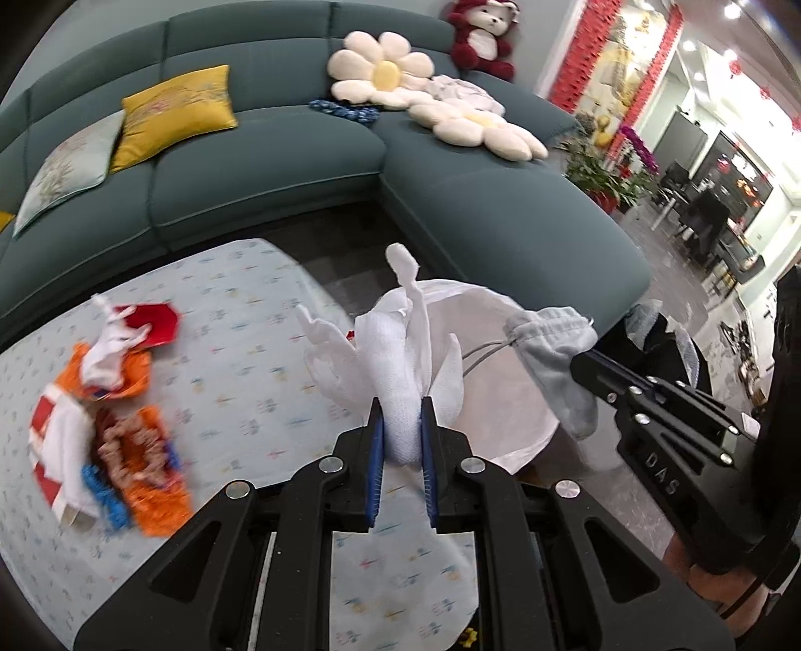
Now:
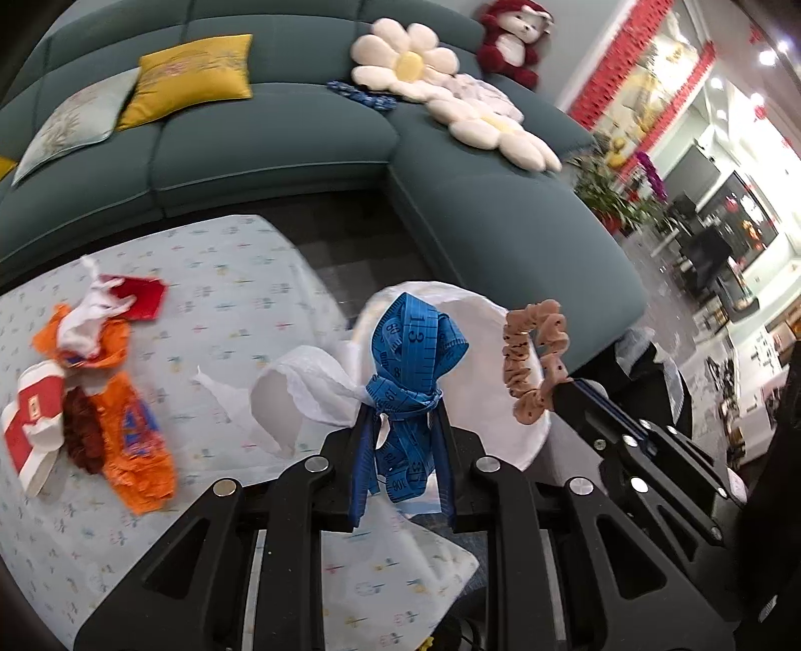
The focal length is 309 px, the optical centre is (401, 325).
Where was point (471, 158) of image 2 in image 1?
[459, 157]
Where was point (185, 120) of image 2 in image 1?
[176, 155]
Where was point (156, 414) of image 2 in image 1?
[183, 434]
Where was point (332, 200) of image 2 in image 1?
[330, 215]
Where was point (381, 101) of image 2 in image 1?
[364, 114]
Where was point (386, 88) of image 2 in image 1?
[367, 100]
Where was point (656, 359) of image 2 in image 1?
[668, 330]
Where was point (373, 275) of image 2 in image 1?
[379, 284]
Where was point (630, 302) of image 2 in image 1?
[633, 276]
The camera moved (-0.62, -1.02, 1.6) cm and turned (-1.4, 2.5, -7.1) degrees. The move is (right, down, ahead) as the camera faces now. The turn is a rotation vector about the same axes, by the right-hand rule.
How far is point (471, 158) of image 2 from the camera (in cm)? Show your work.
Match in image 1: (459, 157)
Lens distortion: too large to triangulate
Depth by eye ≈ 75.8 cm
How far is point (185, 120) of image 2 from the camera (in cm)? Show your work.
Match in image 1: (176, 155)
Lens distortion: too large to triangulate
Depth by eye ≈ 53.4 cm
